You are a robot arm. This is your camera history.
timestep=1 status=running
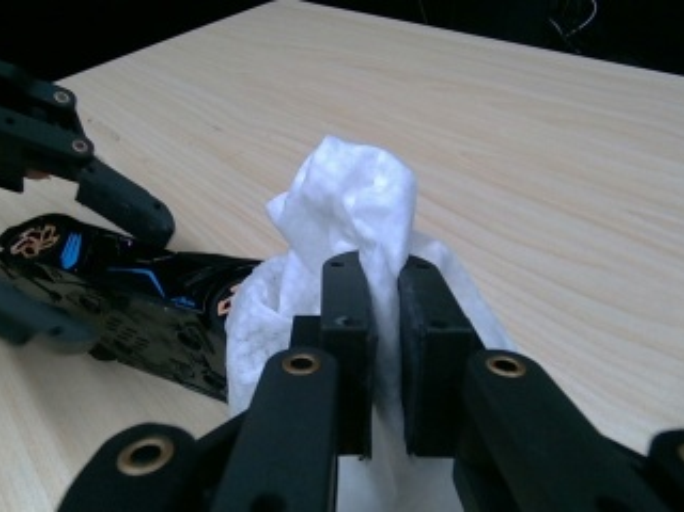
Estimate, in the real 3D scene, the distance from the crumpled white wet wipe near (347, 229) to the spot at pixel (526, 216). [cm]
17 centimeters
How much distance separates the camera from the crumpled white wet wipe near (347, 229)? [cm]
11 centimeters
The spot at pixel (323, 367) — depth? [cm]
7 centimeters
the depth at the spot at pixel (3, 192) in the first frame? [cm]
31 centimeters
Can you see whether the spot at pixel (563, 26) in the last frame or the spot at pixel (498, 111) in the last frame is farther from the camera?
the spot at pixel (563, 26) in the last frame
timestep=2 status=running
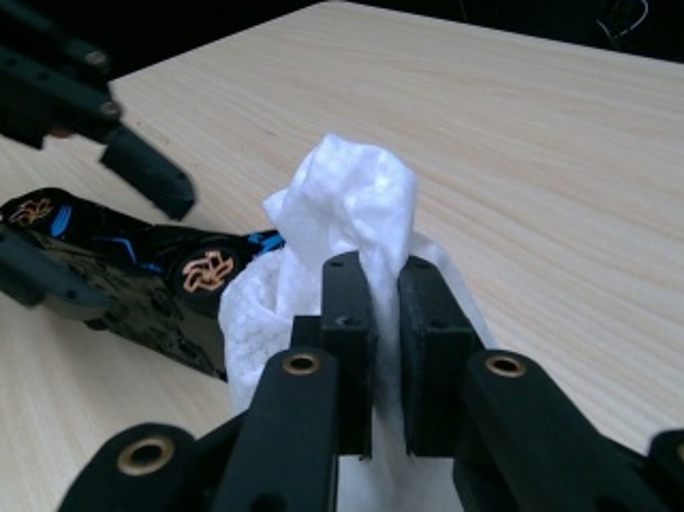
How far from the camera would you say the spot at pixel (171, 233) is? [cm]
16 centimeters
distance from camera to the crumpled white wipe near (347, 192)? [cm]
11 centimeters
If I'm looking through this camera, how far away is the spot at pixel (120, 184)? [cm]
31 centimeters
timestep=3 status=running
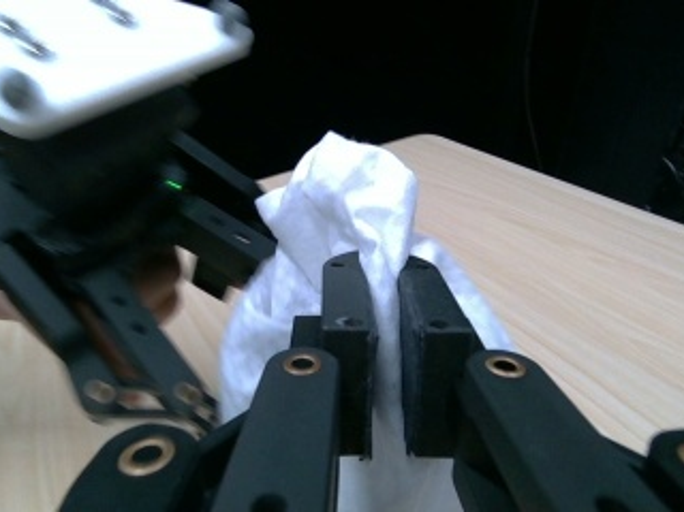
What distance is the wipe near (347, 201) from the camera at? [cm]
11 centimeters
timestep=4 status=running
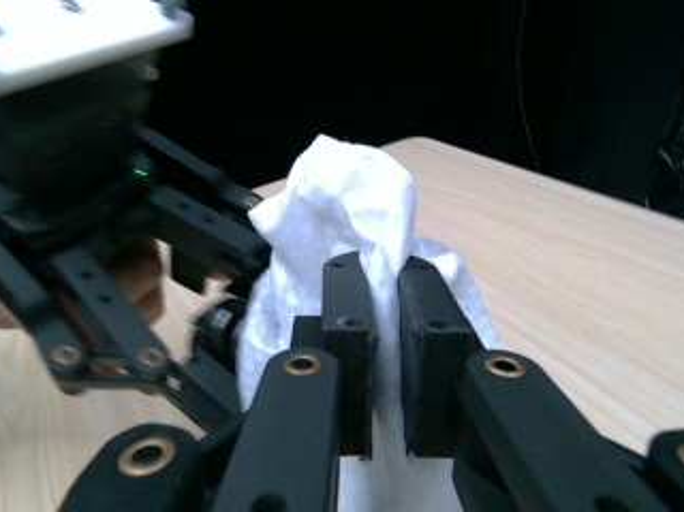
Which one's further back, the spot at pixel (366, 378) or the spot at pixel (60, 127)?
the spot at pixel (60, 127)
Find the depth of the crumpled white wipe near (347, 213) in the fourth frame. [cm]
11 centimeters
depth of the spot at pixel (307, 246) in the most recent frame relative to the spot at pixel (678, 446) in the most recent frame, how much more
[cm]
6 centimeters
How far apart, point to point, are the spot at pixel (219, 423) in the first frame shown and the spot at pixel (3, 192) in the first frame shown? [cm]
25 centimeters
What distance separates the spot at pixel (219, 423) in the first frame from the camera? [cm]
18 centimeters
